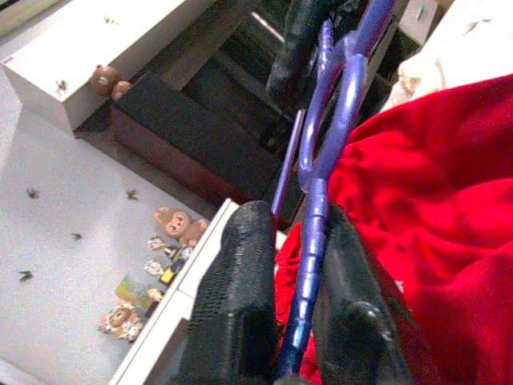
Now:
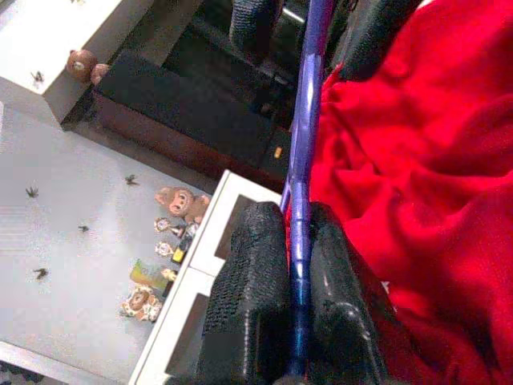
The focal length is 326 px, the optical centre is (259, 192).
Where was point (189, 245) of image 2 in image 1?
[181, 267]
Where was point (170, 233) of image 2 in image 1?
[162, 253]
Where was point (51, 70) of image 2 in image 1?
[75, 82]
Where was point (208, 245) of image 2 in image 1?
[199, 269]
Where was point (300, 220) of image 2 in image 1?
moved
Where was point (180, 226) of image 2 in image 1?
[173, 247]
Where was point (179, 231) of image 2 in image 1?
[172, 252]
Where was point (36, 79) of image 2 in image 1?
[60, 86]
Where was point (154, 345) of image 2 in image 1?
[129, 366]
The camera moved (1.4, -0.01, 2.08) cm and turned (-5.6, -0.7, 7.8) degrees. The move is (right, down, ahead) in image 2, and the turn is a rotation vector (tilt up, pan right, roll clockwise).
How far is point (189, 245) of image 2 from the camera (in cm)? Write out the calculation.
In image 1: (181, 267)
Lens distortion: small
Without the rotation = (181, 267) rotated by (5.6, 0.7, -7.8) degrees = (195, 243)
Parallax in x = 195 - 189 = 6 px, too small to triangulate
Estimated depth: about 106.4 cm
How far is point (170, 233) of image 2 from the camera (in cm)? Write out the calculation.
In image 1: (162, 253)
Lens distortion: small
Without the rotation = (162, 253) rotated by (5.6, 0.7, -7.8) degrees = (175, 232)
Parallax in x = 175 - 170 = 5 px, too small to triangulate
Estimated depth: about 137.4 cm
